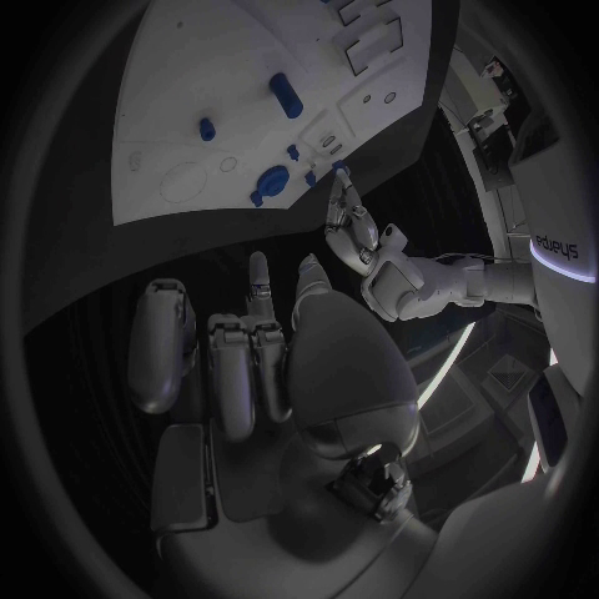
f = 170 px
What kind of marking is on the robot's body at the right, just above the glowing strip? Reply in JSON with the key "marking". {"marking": "dark lettering"}
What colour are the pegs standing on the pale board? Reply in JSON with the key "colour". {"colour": "blue"}
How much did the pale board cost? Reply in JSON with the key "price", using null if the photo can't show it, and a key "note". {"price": null, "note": "The photo can't show what the board cost."}
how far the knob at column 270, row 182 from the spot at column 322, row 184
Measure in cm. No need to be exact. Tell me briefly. Best guess: 20 centimetres.
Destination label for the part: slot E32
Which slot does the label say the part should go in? The label says the part should go in slot E32.
